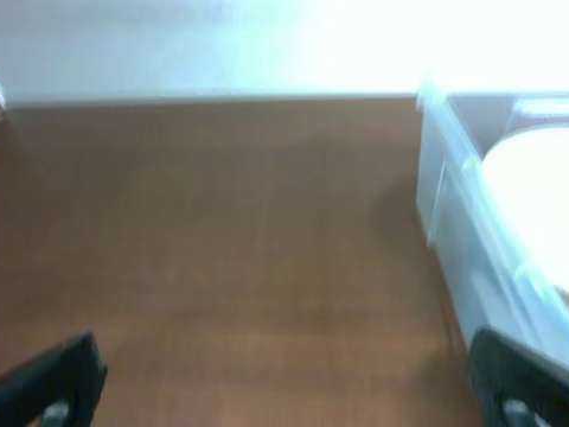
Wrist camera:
1. camera distance: the point at (432,338) less than the point at (375,180)? Reply YES or NO.
YES.
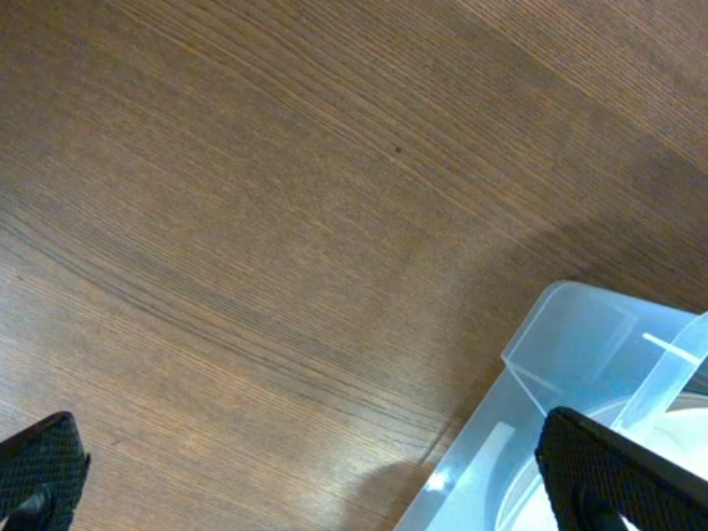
2. camera distance: the point at (596,511) less than the point at (460,469)? Reply YES or NO.
YES.
